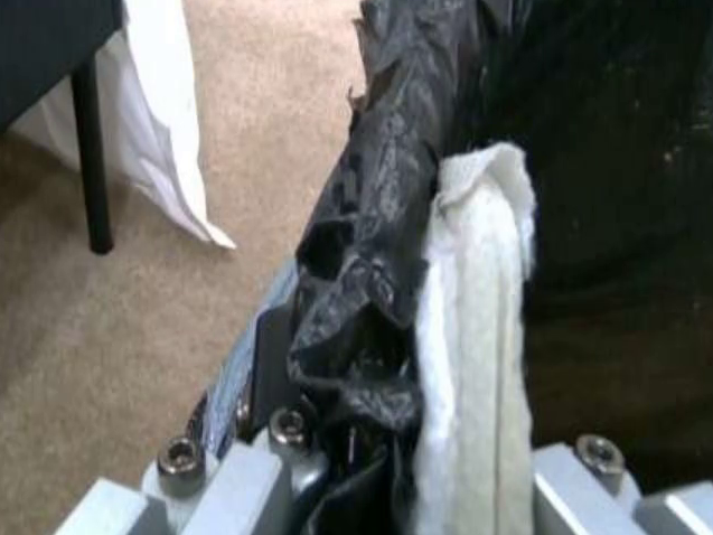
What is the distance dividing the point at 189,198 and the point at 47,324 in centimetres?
17.4

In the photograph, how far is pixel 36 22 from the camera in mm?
397

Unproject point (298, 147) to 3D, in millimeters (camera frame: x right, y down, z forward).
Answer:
(-85, -129, 795)

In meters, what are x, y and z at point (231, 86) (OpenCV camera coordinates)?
(-0.198, -0.213, 0.862)

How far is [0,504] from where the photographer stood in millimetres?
408

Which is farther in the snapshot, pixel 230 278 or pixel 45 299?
pixel 230 278

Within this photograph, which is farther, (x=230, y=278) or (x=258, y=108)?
(x=258, y=108)

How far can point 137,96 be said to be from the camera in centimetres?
54.1

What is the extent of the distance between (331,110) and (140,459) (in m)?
0.544

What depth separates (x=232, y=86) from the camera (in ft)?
2.829

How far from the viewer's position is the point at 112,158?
0.629 meters

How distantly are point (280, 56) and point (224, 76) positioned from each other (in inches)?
4.57

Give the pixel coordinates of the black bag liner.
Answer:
[658, 123]

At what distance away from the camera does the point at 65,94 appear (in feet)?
1.934

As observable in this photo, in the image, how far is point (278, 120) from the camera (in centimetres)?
83.0

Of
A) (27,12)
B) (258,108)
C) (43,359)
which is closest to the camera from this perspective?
(27,12)

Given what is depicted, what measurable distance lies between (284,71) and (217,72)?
0.372 feet

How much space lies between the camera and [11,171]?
2.105 ft
